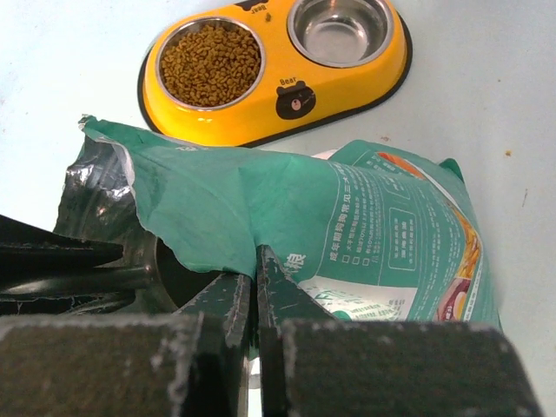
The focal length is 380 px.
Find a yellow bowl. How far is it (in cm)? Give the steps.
Location: (336, 49)
Edges: (140, 104), (406, 28)
Size in the image = √((406 - 140)² + (104 - 28)²) = 277 px
Actual size ≈ 36.1 cm
Depth = focal length × actual size / size in the image = 380 × 36.1 / 277 = 49.5 cm
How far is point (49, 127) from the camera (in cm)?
50.7
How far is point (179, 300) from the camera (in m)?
0.18
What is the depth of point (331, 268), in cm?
17.5
